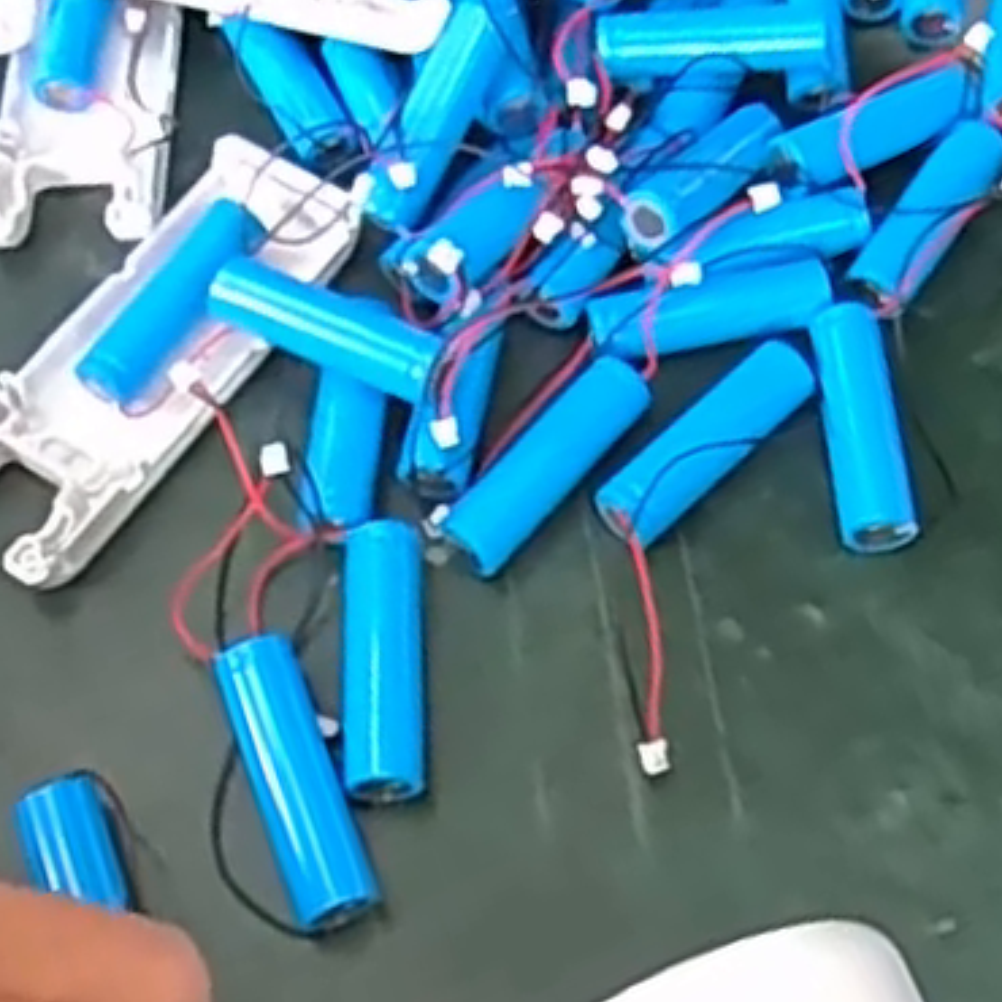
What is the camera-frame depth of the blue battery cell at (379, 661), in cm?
30.5
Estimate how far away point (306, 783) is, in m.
0.283
